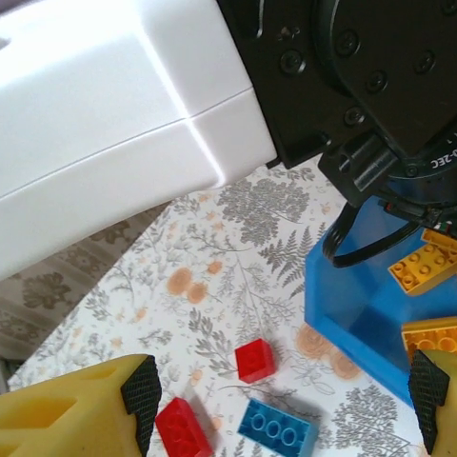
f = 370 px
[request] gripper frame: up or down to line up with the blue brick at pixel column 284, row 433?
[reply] Shift down.
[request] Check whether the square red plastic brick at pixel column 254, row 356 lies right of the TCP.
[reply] No
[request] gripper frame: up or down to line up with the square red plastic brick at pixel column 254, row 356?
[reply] It's down.
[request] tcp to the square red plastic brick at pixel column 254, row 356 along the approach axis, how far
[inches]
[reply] 8.1 in ahead.
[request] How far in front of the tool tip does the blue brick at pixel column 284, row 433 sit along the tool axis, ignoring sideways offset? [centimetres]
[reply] Approximately 13.8 cm.
